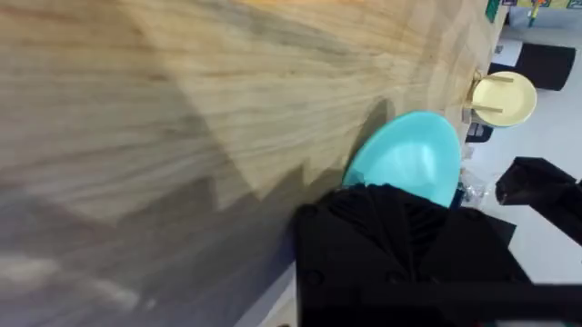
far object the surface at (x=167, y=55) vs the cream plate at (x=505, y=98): the cream plate at (x=505, y=98)
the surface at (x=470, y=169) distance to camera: 246.4 cm
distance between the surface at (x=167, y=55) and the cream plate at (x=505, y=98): 77.6 cm
